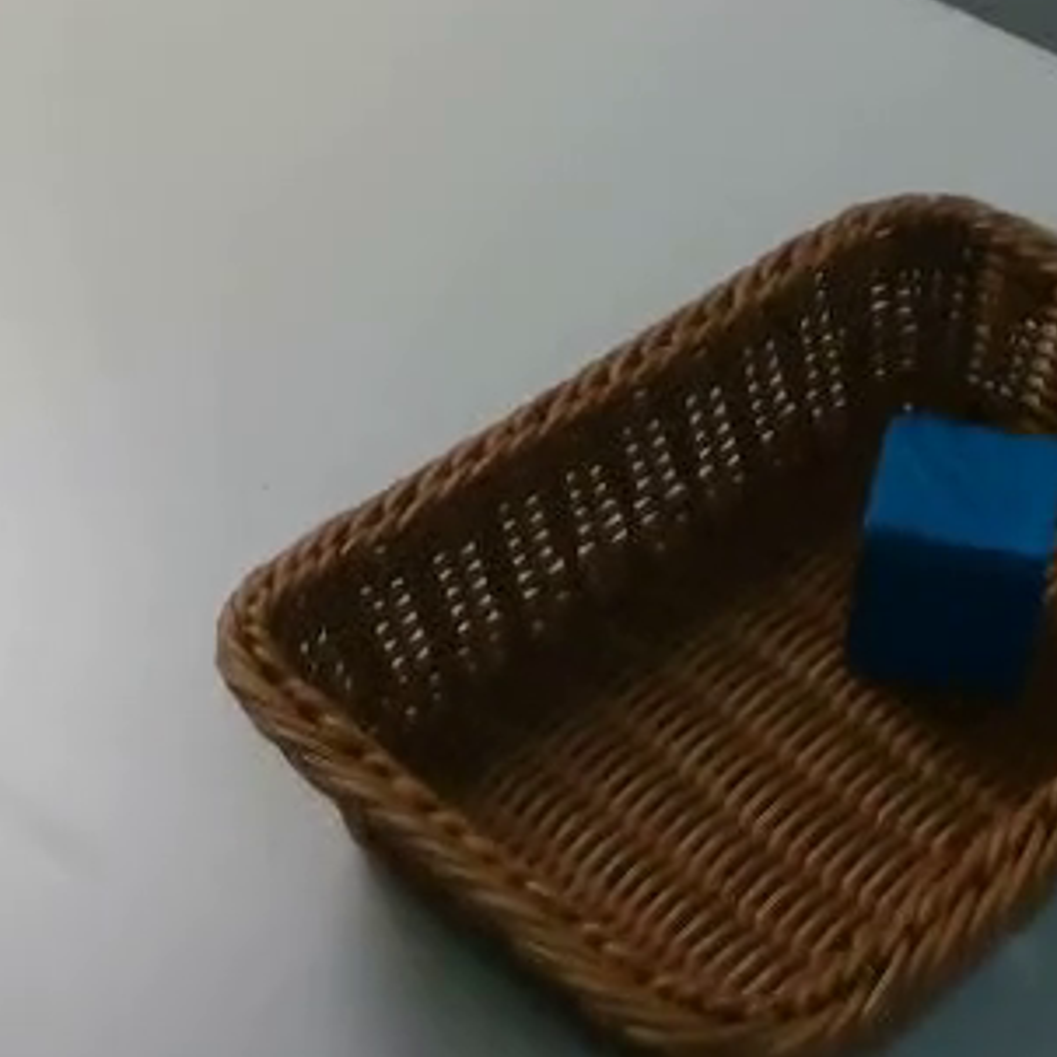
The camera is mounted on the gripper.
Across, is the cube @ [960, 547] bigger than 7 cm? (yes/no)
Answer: no
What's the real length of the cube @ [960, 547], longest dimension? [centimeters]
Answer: roughly 7.0 cm
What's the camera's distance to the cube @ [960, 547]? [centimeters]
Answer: roughly 54.0 cm
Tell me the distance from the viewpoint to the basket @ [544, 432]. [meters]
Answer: roughly 0.565 m
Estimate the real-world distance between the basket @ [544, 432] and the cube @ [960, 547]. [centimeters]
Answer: roughly 11.4 cm
